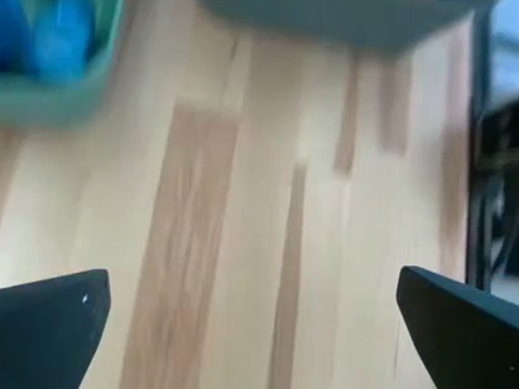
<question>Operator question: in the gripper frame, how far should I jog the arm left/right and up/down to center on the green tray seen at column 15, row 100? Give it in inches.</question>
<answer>left: 4.2 inches, up: 1.6 inches</answer>
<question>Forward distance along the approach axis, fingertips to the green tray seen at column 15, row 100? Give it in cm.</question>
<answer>around 10.6 centimetres</answer>
